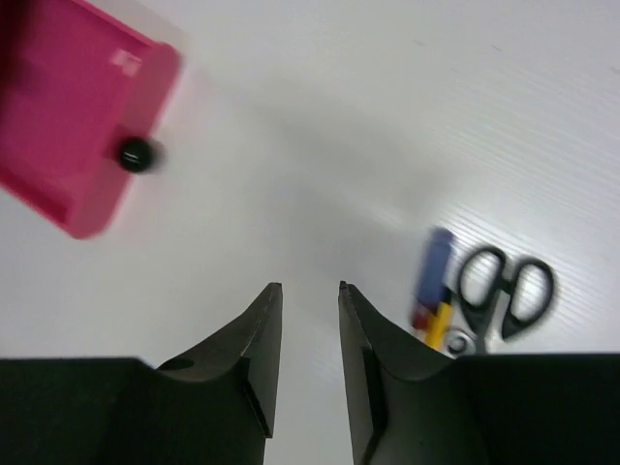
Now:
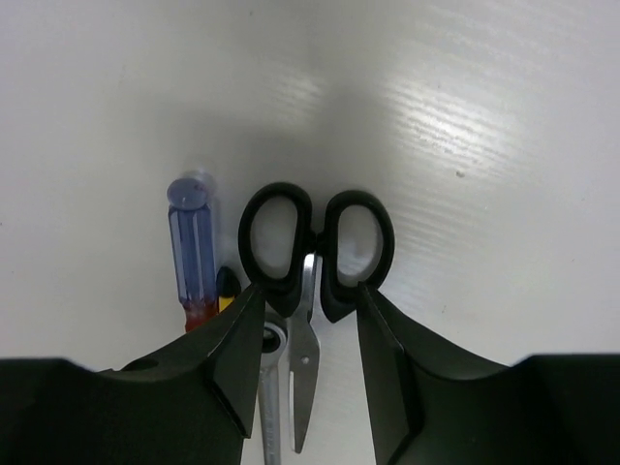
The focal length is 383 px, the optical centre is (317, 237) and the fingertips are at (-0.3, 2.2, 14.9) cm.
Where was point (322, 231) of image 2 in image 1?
[510, 279]
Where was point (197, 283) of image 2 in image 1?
[429, 291]
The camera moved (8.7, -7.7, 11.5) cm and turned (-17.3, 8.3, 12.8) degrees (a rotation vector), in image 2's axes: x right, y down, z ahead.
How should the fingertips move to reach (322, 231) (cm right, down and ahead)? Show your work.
Match in image 1: (510, 279)
Lens distortion: small
With the camera's turn undone = (510, 279) rotated by (17.3, -8.3, -12.8) degrees = (441, 127)
Disparity in x = 441 - 322 = 119 px
Pixels from centre = 441 - 317 = 124 px
Depth = (focal length × move right - pixels from centre × move ahead) / disparity = (383 × 8.7 - 124 × 11.5) / 119 = (3332.1 - 1426) / 119 = 1906.1 / 119 = 16.0 cm
Right of the camera = (x - centre x) × depth / focal length = (322 - 317) × 16.0 / 383 = 0.2 cm
Down from the camera = (y - centre y) × depth / focal length = (231 - 237) × 16.0 / 383 = -0.3 cm
From the fingertips = (right, down, depth) - fingertips = (0.2, -0.3, 16.0) - (-0.3, 2.2, 14.9) = (0.5, -2.5, 1.1) cm
Between the fingers? no
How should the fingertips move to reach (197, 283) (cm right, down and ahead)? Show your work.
Match in image 1: (429, 291)
Lens distortion: small
With the camera's turn undone = (429, 291) rotated by (17.3, -8.3, -12.8) degrees = (368, 156)
Disparity in x = 368 - 197 = 171 px
Pixels from centre = 368 - 317 = 51 px
Depth = (focal length × move right - pixels from centre × move ahead) / disparity = (383 × 8.7 - 51 × 11.5) / 171 = (3332.1 - 586.5) / 171 = 2745.6 / 171 = 16.1 cm
Right of the camera = (x - centre x) × depth / focal length = (197 - 317) × 16.1 / 383 = -5.0 cm
Down from the camera = (y - centre y) × depth / focal length = (283 - 237) × 16.1 / 383 = 1.9 cm
From the fingertips = (right, down, depth) - fingertips = (-5.0, 1.9, 16.1) - (-0.3, 2.2, 14.9) = (-4.7, -0.3, 1.2) cm
Between the fingers? maybe
